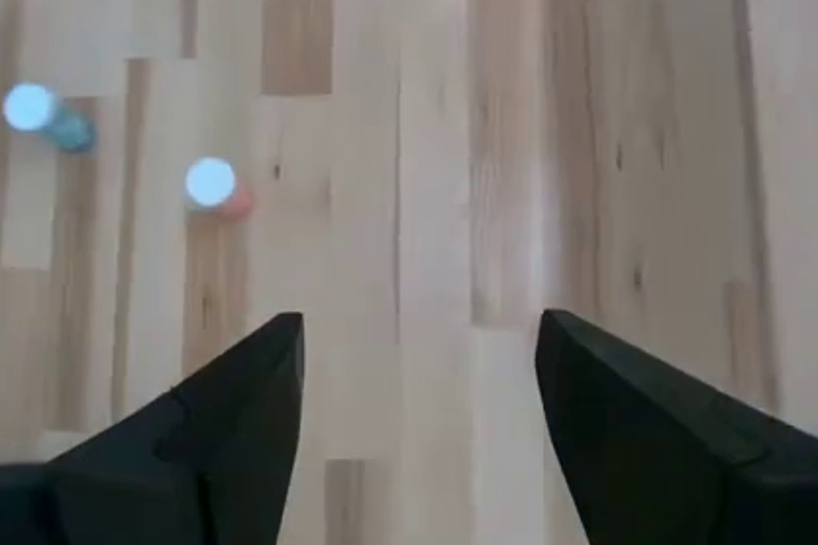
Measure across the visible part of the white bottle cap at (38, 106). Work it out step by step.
True size ≈ 2.9 cm
Edge pixels: (4, 106), (57, 106)
Size in the image = 57 − 4 = 53 px
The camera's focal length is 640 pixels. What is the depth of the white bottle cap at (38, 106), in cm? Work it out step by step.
Distance = focal length × true size / size in the image = 640 × 2.9 / 53 = 35.0 cm
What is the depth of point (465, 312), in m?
0.391
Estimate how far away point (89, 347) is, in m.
0.396
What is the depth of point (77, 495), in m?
0.038
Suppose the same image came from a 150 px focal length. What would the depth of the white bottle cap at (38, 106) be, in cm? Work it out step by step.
Distance = focal length × true size / size in the image = 150 × 2.9 / 53 = 8.2 cm
